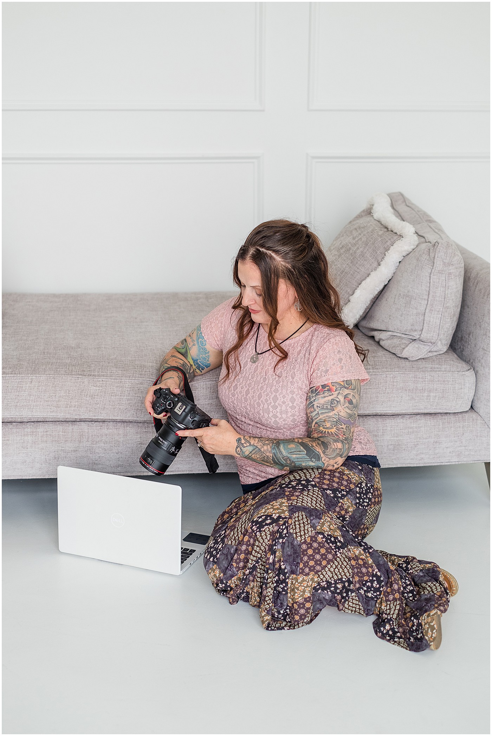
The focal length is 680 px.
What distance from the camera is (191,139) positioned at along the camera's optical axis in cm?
296

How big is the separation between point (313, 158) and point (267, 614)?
2122 mm

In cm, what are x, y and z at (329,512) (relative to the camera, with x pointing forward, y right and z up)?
(161, 20, -34)

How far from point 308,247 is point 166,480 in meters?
1.07

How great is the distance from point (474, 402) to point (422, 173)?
1.39 meters

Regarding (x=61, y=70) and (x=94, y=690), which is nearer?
(x=94, y=690)

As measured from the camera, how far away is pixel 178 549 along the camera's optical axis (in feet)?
5.58

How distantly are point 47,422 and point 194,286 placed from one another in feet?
4.42

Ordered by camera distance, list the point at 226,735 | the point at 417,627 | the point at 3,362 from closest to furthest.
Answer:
the point at 226,735
the point at 417,627
the point at 3,362

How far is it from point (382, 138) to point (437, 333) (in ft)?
4.28

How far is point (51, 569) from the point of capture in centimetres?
177

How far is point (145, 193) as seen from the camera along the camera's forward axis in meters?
3.01

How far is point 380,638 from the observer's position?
59.5 inches

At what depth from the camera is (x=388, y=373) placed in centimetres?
205

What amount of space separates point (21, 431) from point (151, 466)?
483mm

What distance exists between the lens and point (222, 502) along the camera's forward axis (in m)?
2.16

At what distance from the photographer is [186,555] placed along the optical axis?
1826mm

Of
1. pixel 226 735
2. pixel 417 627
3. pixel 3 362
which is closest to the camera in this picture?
pixel 226 735

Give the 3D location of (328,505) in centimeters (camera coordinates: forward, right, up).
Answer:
(162, 20, -33)

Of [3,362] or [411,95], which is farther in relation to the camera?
[411,95]

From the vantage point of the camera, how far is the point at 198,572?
176cm

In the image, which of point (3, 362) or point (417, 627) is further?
point (3, 362)

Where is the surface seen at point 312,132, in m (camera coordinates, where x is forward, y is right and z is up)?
(2.99, 0.30, 1.04)
